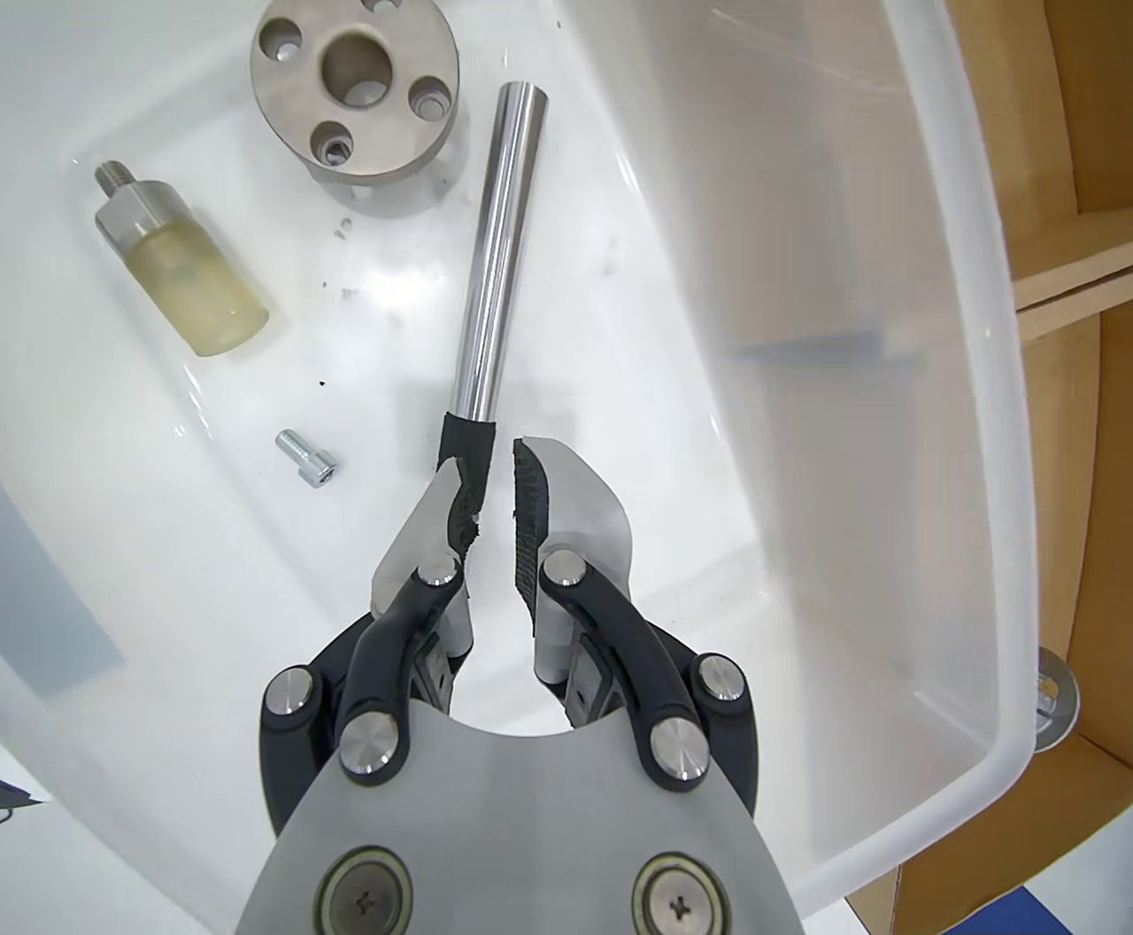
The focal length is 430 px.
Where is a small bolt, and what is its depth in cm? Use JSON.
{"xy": [305, 458], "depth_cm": 15.3}
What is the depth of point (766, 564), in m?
0.198
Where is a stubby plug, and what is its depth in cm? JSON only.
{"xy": [180, 265], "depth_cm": 12.3}
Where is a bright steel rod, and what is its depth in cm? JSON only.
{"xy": [495, 247], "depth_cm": 13.6}
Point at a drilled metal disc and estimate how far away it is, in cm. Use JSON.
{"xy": [355, 90], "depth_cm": 12.5}
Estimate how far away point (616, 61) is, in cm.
14.1
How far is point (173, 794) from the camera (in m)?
0.176
